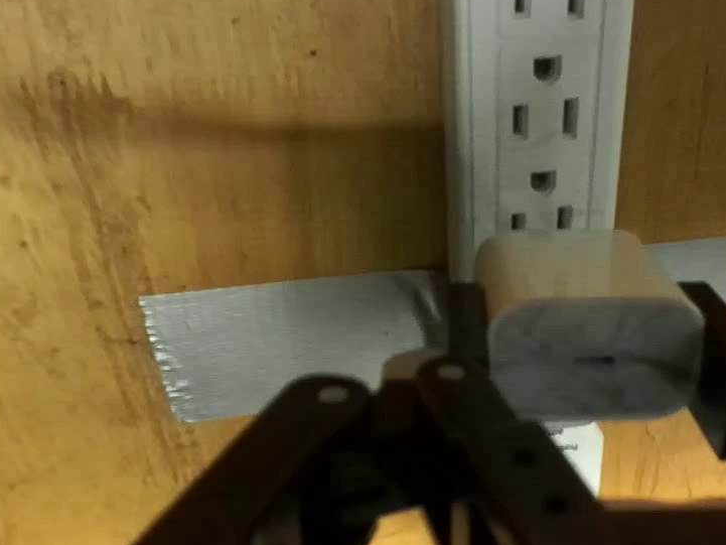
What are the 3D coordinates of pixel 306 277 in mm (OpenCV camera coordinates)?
(-17, 2, 229)

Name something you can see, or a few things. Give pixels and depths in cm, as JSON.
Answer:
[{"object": "dark slotted sockets", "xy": [545, 70], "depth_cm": 18.4}]

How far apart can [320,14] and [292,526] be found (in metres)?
0.141

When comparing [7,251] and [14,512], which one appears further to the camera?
[14,512]

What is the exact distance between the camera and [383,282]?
0.231 meters

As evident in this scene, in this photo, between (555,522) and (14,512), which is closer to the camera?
(555,522)

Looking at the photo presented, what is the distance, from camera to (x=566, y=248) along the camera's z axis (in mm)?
164

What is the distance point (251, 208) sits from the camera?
0.219 metres

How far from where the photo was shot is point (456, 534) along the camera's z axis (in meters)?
0.103

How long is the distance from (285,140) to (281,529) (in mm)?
135

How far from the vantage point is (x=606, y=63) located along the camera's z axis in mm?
178

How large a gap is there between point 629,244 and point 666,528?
0.298 feet

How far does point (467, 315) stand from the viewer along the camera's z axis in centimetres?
15.0

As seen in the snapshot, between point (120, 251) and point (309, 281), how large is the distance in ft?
0.176

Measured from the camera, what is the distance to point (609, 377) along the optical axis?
144 mm

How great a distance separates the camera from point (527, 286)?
14.6cm

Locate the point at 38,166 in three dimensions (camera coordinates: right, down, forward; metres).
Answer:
(-0.085, -0.028, 0.212)

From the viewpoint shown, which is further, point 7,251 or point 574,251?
point 7,251
